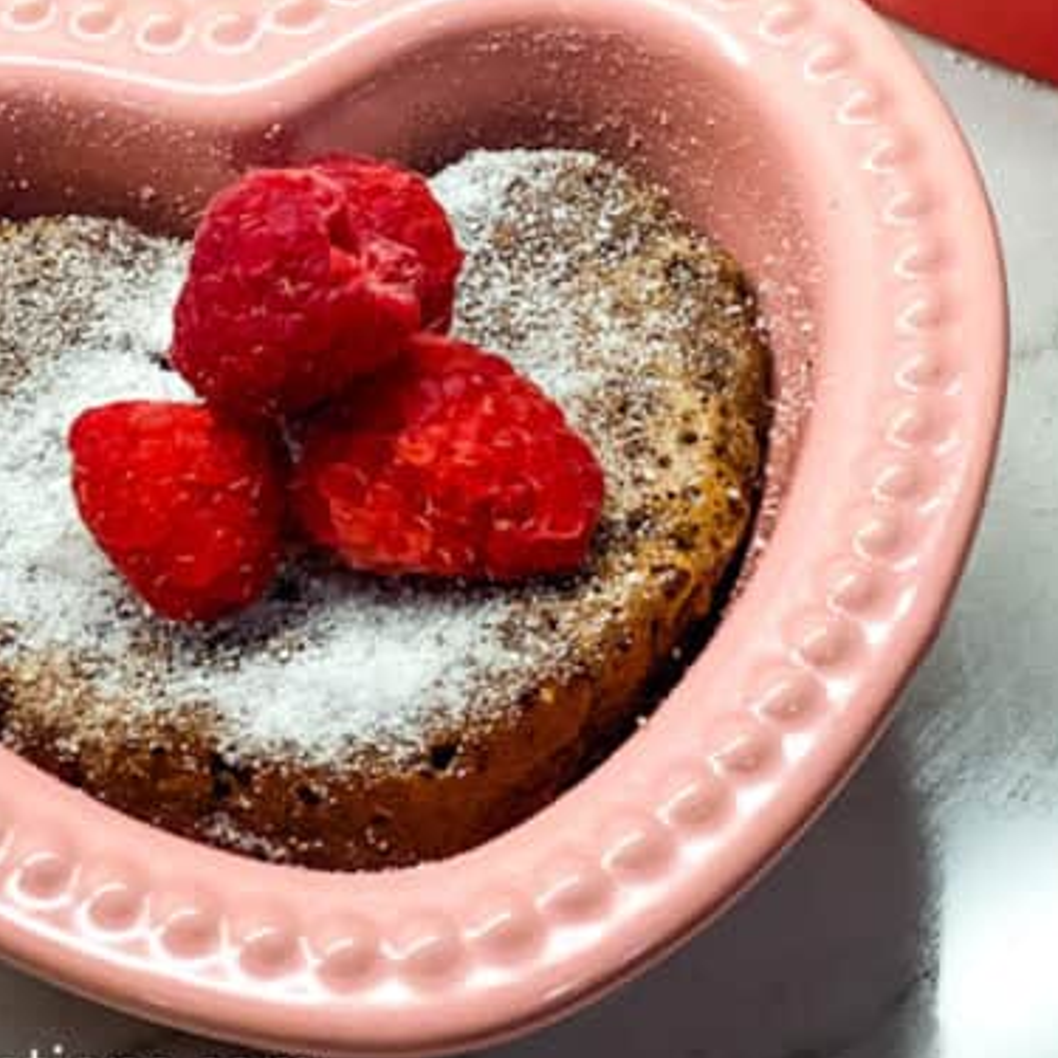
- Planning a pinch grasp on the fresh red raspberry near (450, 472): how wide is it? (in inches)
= 0.8
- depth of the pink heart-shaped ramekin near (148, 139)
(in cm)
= 42.1
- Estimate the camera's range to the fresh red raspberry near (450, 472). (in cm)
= 38.9
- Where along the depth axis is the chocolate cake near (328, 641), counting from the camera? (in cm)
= 39.4
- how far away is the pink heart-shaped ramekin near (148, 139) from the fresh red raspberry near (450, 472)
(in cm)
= 4.9
